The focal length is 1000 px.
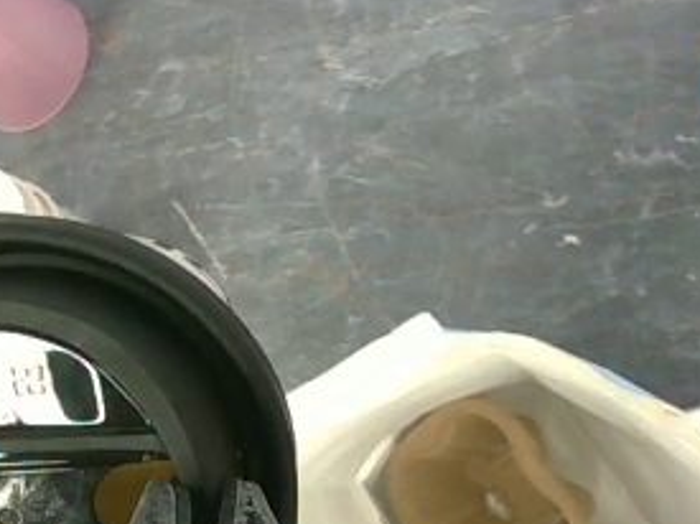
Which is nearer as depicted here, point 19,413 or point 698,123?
point 19,413

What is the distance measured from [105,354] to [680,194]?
464mm

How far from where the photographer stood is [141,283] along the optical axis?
0.490ft

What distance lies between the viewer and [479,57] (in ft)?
1.993

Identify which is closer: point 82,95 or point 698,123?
point 698,123

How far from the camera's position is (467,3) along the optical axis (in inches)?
24.31

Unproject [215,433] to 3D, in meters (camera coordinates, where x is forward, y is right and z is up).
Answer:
(0.143, -0.020, -0.025)

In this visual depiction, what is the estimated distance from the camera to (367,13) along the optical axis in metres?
0.640

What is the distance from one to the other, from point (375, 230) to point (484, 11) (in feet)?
0.465

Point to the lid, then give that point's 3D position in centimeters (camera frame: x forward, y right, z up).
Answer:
(24, 459), at (14.1, -4.8, -2.9)

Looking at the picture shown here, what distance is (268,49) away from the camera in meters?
0.660

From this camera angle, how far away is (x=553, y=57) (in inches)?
23.31

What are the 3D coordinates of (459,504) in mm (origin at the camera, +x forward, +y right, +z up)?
(532, 58, -130)

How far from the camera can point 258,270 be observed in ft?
2.055

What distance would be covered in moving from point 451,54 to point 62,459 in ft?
1.660

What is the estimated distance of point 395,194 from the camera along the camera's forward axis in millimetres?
607

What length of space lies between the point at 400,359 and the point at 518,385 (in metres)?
0.216

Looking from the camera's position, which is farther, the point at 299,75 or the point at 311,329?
the point at 299,75
